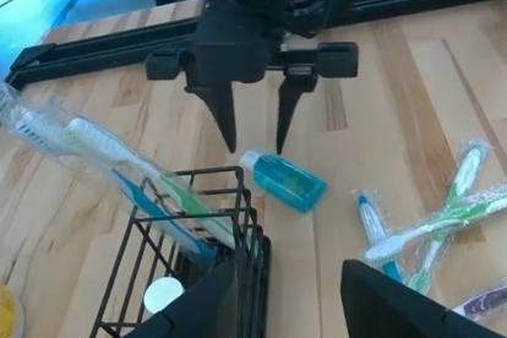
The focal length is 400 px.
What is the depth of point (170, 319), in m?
0.071
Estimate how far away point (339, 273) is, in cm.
31.3
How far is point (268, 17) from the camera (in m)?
0.288
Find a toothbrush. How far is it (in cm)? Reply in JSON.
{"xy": [463, 214], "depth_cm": 30.4}
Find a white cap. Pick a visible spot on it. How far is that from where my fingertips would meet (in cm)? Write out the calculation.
Where the fingertips would meet: pixel (294, 276), depth ≈ 11.0 cm
White cap: pixel (165, 289), depth ≈ 21.4 cm
Ahead = object depth - fingertip depth = 21.4 - 11.0 = 10.4 cm
Right of the fingertips ≈ -5.9 cm
Down from the fingertips ≈ 2.5 cm
Straight-line distance = sqrt(ahead^2 + right^2 + down^2) = sqrt(10.4^2 + (-5.9)^2 + 2.5^2) = 12.2 cm
